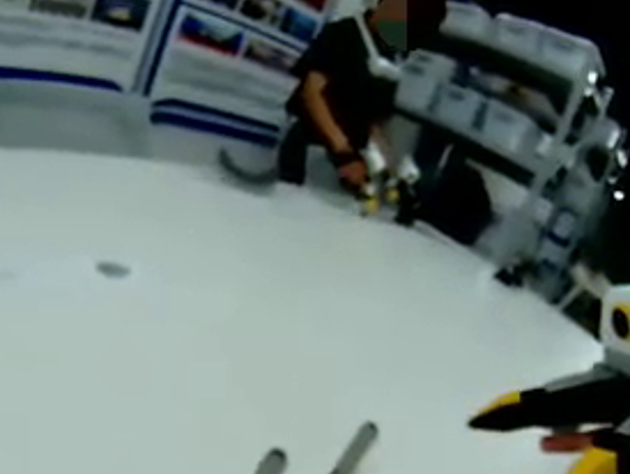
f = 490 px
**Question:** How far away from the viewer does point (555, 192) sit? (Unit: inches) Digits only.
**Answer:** 125.9

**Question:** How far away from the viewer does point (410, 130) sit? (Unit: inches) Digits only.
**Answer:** 156.2

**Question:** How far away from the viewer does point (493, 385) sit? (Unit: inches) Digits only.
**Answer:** 26.7

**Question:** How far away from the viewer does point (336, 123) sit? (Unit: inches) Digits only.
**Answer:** 63.0

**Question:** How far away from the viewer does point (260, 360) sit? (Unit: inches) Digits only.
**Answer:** 18.5

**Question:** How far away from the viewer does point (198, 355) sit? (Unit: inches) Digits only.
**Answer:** 17.0

